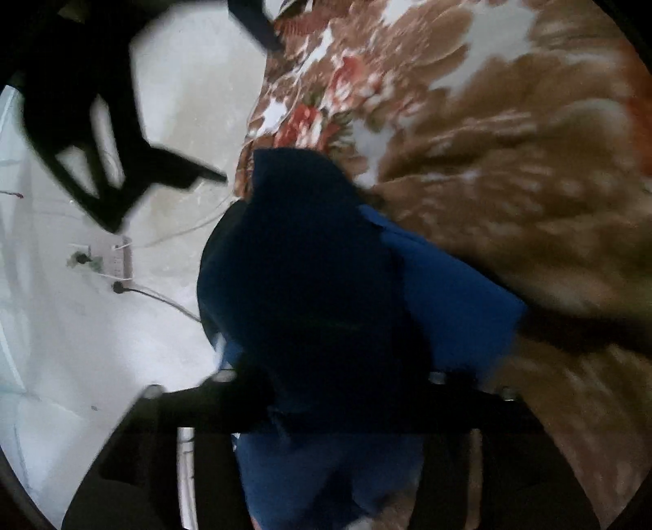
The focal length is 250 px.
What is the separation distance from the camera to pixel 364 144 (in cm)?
25.0

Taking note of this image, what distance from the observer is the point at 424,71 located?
0.555 ft

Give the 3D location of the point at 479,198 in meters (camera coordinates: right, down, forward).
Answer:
(0.087, -0.041, 0.124)

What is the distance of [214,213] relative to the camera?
0.67 m

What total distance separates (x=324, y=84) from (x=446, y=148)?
1.182ft

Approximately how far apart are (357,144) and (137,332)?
2.996 feet

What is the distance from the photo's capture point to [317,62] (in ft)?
1.34

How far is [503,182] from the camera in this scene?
108mm

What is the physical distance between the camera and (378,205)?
220mm

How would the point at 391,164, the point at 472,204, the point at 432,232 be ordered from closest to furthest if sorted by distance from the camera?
the point at 472,204
the point at 432,232
the point at 391,164

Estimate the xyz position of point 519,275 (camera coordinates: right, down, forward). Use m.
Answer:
(0.087, 0.003, 0.092)

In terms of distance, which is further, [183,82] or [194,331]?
[194,331]

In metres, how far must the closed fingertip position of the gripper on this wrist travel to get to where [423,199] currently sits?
0.12

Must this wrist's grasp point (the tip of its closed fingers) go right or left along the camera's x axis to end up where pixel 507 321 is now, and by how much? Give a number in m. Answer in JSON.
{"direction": "right", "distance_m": 0.074}

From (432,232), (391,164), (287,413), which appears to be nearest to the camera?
(287,413)

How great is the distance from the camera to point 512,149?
10.0cm

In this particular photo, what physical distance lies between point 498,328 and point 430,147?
144mm

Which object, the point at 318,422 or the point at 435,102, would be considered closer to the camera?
the point at 318,422

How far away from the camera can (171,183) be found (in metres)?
0.10

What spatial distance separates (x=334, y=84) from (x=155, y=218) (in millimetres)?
607

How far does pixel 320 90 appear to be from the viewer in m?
0.39

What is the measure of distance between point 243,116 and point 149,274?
56.2 centimetres

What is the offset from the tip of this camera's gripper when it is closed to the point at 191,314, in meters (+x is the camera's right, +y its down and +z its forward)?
(-0.467, 0.115, 0.616)

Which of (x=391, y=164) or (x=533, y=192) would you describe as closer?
(x=533, y=192)

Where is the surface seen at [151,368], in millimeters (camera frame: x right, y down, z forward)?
(-701, 388, 749)

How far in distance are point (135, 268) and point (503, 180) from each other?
34.59 inches

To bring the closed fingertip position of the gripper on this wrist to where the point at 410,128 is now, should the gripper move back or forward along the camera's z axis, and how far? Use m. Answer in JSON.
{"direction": "forward", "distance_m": 0.057}
